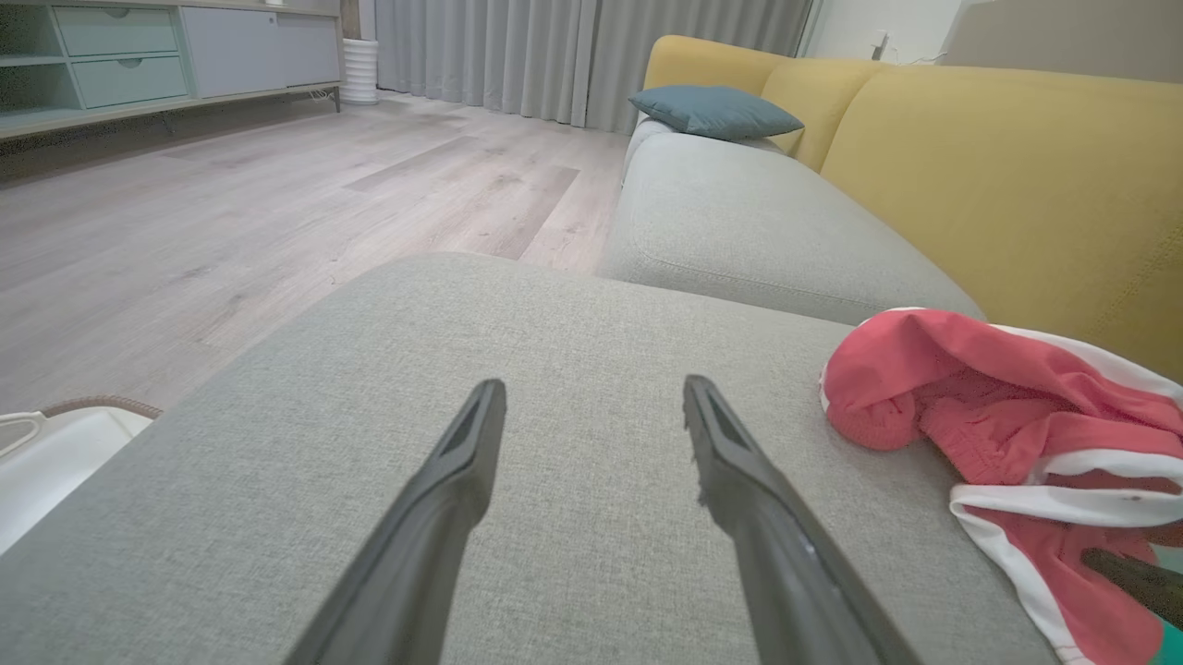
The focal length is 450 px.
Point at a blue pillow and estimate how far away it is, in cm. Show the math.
Location: (712, 111)
Endpoints: (631, 97), (803, 127)
Size in the image = sqrt((803 - 631)^2 + (127 - 97)^2) = 175 px
True size: about 65.0 cm
Distance = focal length * true size / size in the image = 450 * 65.0 / 175 = 167.1 cm
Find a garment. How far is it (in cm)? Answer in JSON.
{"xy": [1007, 417], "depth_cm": 23.6}
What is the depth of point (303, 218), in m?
1.316
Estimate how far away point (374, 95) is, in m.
2.861
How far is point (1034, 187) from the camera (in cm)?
64.4
